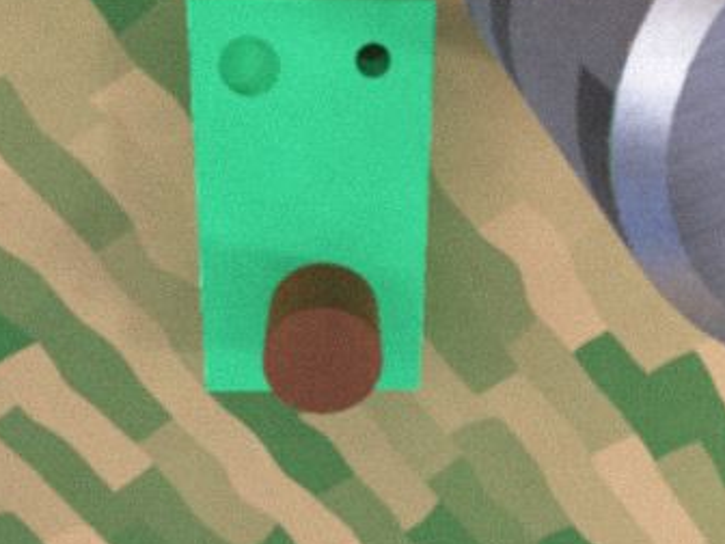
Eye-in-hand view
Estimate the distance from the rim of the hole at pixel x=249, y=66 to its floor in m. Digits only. 0.004
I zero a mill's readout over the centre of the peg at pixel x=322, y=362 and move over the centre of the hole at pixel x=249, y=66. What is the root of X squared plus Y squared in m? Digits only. 0.057
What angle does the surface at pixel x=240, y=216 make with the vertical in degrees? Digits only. 90
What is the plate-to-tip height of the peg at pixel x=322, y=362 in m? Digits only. 0.023
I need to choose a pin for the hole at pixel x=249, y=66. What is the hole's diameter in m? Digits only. 0.012
